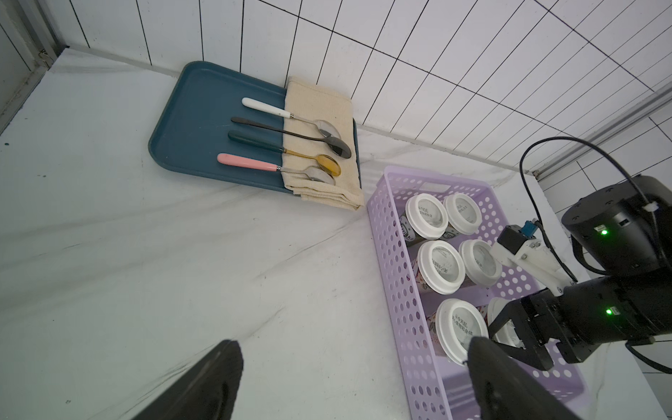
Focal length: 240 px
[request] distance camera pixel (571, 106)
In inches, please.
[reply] approximately 22.9 inches
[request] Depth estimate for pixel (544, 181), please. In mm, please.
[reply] approximately 741 millimetres
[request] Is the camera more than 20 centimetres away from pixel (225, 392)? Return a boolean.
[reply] false
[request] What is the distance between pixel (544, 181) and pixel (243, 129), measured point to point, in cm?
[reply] approximately 88.4 centimetres
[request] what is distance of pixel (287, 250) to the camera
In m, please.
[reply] approximately 0.342 metres
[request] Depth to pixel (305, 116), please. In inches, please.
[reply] approximately 17.8 inches
